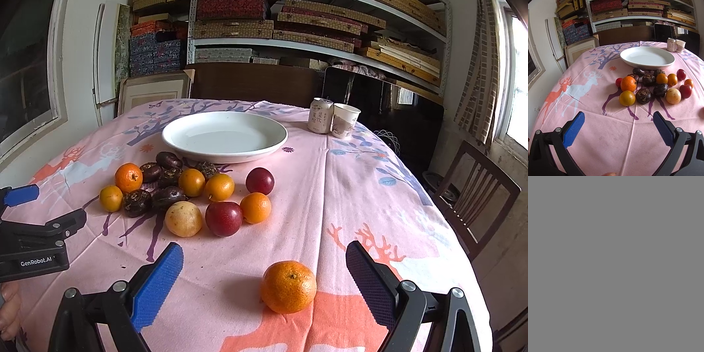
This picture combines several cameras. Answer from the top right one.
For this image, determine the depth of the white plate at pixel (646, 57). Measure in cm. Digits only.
37.2
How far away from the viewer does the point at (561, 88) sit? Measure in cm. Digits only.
29.1
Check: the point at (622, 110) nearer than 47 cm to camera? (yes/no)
yes
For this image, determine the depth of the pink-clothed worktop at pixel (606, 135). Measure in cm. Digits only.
15.0
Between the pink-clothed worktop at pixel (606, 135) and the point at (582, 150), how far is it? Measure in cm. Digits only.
6.4
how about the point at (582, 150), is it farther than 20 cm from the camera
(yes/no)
no
